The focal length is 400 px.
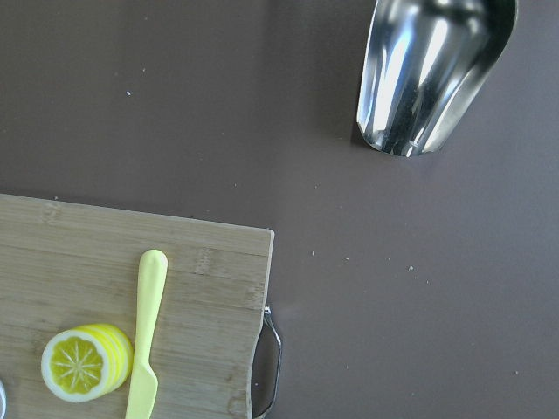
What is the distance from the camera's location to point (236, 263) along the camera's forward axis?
32.5cm

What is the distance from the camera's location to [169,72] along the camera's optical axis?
33.7cm

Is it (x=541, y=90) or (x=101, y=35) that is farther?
(x=101, y=35)

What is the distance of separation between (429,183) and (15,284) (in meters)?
0.353

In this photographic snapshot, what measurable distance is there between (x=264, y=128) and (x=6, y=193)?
0.233 meters

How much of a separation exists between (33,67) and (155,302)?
0.227 metres

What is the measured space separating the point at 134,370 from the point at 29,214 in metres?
0.156

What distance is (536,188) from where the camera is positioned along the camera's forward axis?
0.319 metres

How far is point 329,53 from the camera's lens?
0.327 m

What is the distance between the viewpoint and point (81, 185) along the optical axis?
1.138 feet

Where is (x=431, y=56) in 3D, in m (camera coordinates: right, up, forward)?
(0.112, 0.113, 0.300)

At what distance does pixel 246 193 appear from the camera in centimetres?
33.7

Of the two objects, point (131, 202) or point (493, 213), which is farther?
point (131, 202)

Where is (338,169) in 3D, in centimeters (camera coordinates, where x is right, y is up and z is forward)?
(4.7, 3.1, 33.0)

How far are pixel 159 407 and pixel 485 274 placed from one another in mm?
288

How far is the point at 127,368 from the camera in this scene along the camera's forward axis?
32.9 cm

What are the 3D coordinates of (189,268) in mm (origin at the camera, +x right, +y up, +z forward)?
(-74, -49, 328)

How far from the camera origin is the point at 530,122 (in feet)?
1.040

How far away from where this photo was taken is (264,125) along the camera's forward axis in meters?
0.333

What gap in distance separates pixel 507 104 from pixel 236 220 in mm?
235
